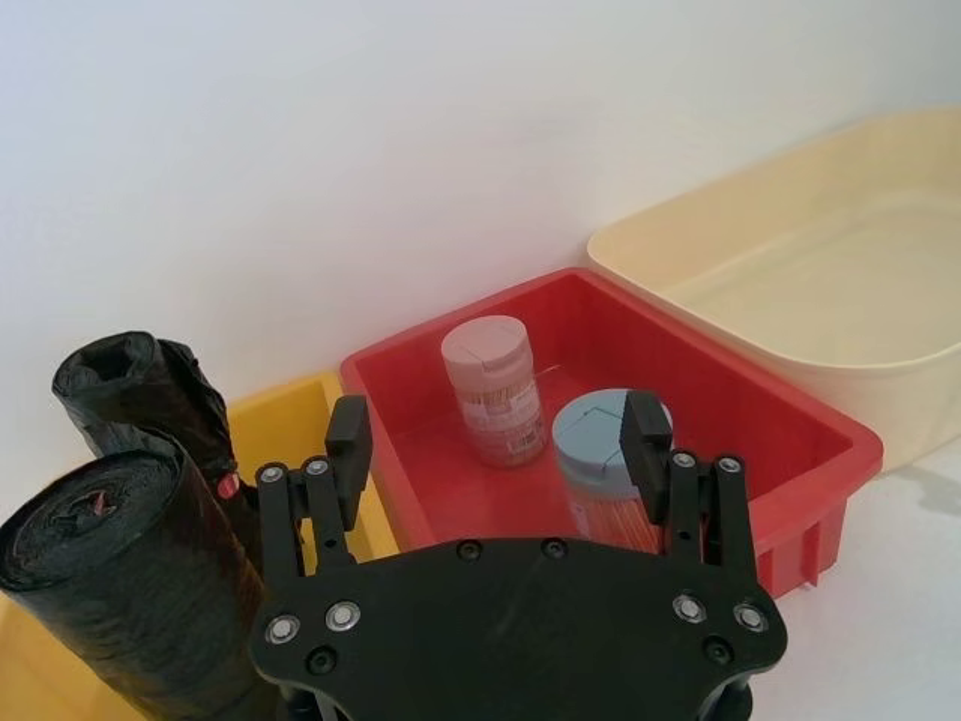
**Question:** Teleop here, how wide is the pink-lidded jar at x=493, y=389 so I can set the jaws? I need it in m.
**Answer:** 0.048 metres

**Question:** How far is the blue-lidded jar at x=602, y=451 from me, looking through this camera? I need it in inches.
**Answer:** 9.5 inches

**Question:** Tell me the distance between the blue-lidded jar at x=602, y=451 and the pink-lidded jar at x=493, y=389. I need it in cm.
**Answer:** 10.5 centimetres

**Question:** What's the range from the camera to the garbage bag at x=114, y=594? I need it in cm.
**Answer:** 13.4 centimetres

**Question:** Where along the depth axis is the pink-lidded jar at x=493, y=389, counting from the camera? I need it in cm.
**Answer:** 33.5 centimetres

